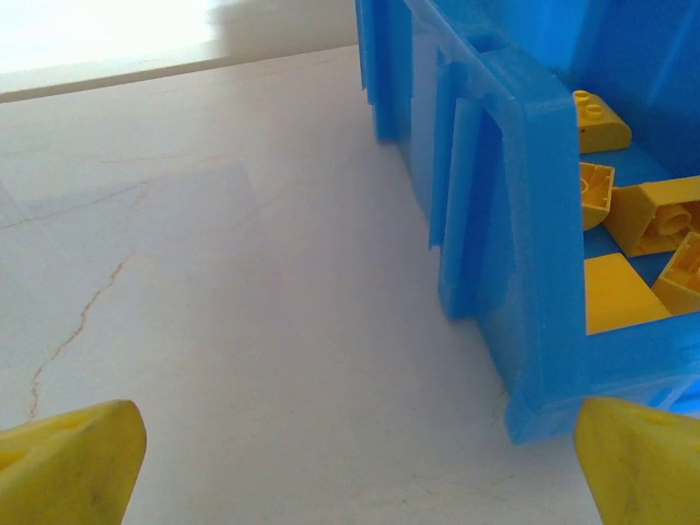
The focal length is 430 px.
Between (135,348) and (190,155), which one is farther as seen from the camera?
(190,155)

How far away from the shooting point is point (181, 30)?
38.6 centimetres

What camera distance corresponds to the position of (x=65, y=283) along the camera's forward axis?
0.714 feet

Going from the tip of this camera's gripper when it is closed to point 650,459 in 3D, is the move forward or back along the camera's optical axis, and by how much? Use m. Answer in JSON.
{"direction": "back", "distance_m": 0.022}

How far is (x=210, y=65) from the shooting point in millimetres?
410

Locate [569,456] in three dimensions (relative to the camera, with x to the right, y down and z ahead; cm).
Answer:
(7.3, 6.5, 14.3)

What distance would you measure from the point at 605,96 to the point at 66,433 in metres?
0.303

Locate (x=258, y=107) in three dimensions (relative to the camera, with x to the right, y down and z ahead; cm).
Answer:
(-6.9, -11.6, 32.3)

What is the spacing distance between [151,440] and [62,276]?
0.114 metres

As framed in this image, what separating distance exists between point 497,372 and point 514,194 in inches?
3.71

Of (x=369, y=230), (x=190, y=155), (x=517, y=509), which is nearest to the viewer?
(x=517, y=509)

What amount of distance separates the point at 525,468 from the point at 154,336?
0.157m

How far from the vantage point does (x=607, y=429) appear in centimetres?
8.2

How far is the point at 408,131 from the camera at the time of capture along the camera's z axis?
0.226 metres

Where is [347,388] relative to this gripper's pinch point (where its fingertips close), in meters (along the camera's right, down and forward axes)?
(-0.003, 0.014, 0.072)

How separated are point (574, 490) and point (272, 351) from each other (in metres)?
0.119

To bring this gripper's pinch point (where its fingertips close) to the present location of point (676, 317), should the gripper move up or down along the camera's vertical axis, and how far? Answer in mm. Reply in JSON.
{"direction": "up", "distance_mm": 20}

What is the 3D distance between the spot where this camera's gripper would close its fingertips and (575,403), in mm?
56

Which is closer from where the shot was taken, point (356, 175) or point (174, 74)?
point (356, 175)

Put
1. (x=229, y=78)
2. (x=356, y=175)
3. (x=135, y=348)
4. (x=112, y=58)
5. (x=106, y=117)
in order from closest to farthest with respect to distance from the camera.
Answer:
(x=135, y=348) < (x=356, y=175) < (x=106, y=117) < (x=229, y=78) < (x=112, y=58)

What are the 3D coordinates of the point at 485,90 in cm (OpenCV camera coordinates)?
(3.1, -4.0, 9.9)

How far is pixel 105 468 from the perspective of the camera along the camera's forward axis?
8.2 cm

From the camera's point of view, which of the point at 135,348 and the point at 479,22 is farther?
the point at 135,348

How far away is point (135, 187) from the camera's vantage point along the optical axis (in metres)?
0.269

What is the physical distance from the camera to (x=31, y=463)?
0.067 meters

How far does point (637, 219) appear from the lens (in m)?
0.179

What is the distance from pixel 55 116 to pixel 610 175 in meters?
0.397
